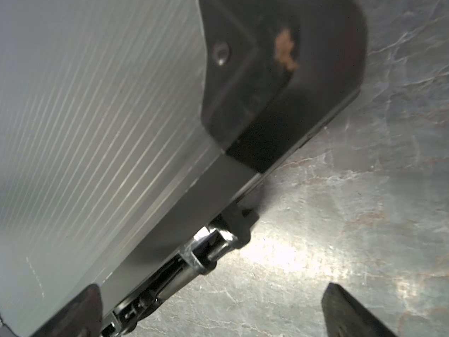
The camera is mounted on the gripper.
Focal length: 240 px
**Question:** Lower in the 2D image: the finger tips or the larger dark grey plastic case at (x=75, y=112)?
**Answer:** the finger tips

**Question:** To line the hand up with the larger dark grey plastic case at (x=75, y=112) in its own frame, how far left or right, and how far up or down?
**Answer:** 62 mm left / 60 mm up

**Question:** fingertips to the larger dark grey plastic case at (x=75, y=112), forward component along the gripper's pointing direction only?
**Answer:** around 43 mm

